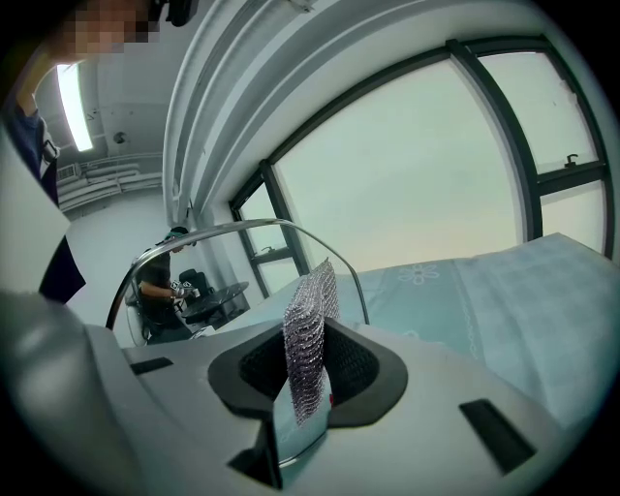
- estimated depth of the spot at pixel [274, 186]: 129.0 centimetres
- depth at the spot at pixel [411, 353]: 5.0 centimetres
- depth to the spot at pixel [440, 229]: 66.4 centimetres
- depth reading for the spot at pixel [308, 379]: 7.3 centimetres
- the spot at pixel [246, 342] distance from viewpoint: 6.5 centimetres
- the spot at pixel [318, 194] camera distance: 111.9 centimetres
